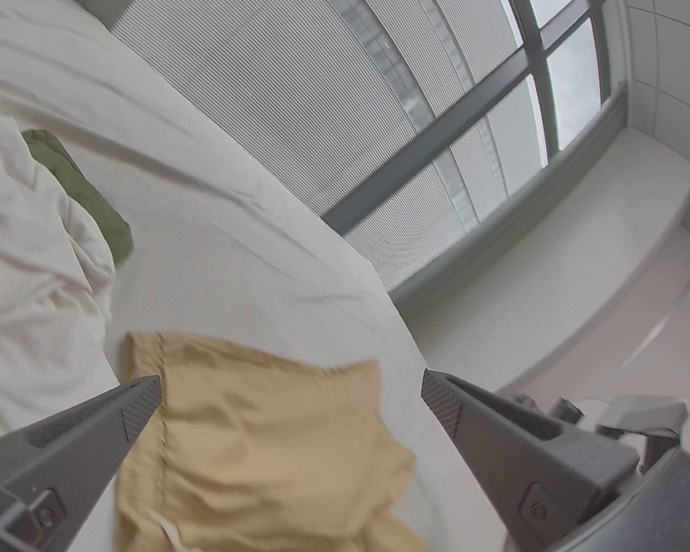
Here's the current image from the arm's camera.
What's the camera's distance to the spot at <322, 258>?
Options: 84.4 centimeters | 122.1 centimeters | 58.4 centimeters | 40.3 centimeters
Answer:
84.4 centimeters
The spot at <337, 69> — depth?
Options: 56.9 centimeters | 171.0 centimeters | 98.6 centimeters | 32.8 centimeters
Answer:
98.6 centimeters
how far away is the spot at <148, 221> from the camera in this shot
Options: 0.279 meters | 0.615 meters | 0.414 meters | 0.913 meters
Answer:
0.279 meters
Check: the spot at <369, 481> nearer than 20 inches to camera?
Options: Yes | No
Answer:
Yes
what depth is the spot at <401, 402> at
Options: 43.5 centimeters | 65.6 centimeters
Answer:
65.6 centimeters
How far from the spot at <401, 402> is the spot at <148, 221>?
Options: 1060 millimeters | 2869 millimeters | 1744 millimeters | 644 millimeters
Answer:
644 millimeters
